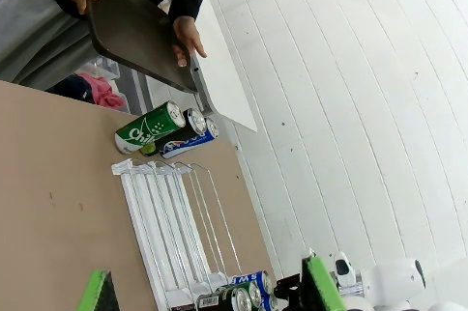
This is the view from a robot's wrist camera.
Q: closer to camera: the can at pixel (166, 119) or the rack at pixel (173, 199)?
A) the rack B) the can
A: B)
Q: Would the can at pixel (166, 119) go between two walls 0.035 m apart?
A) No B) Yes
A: A)
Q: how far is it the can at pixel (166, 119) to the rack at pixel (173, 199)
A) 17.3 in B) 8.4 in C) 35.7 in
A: B)
